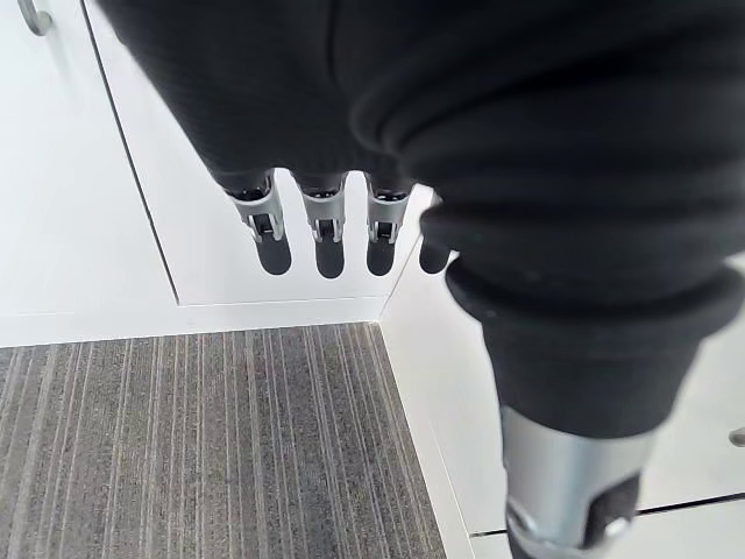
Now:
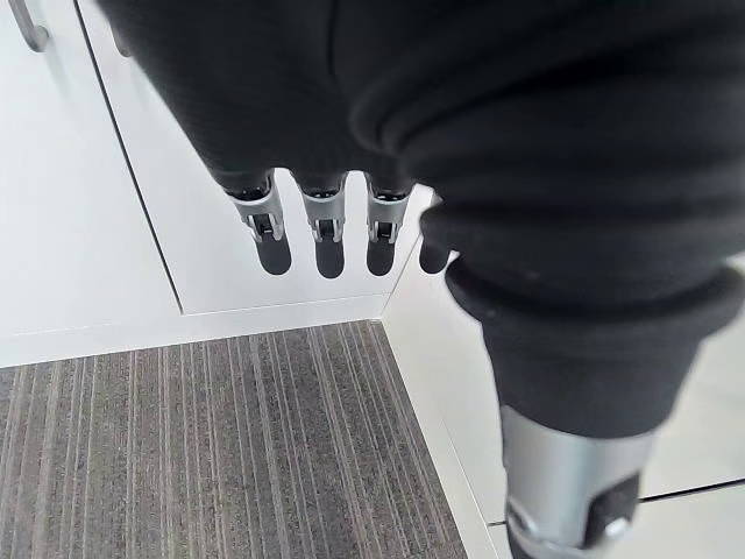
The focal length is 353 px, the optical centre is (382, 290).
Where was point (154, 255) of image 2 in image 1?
[152, 247]
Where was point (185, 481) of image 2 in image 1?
[169, 471]
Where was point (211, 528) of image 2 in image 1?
[190, 519]
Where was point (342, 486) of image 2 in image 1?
[327, 487]
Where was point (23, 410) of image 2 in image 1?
[18, 391]
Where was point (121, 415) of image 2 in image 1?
[112, 401]
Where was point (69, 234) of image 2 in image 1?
[71, 219]
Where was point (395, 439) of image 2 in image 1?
[383, 443]
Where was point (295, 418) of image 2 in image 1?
[284, 415]
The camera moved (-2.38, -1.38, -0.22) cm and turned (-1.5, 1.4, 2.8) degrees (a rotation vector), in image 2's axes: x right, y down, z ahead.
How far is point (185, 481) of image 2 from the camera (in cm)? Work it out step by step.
In image 1: (169, 471)
Lens distortion: small
Without the rotation = (169, 471) rotated by (1.5, -1.4, -2.8) degrees = (169, 472)
Disparity in x = 169 - 185 = -16 px
Pixels from centre = 169 - 382 = -213 px
Depth = (focal length × move right - pixels from centre × move ahead) / disparity = (353 × (-2.38) - (-213) × (-0.22)) / (-16) = (-840.14 - 46.86) / (-16) = -887 / (-16) = 55.4 cm
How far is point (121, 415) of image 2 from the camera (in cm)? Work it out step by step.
In image 1: (112, 401)
Lens distortion: small
Without the rotation = (112, 401) rotated by (1.5, -1.4, -2.8) degrees = (106, 406)
Disparity in x = 106 - 121 = -15 px
Pixels from centre = 106 - 382 = -276 px
Depth = (focal length × move right - pixels from centre × move ahead) / disparity = (353 × (-2.38) - (-276) × (-0.22)) / (-15) = (-840.14 - 60.72) / (-15) = -900.86 / (-15) = 60.1 cm
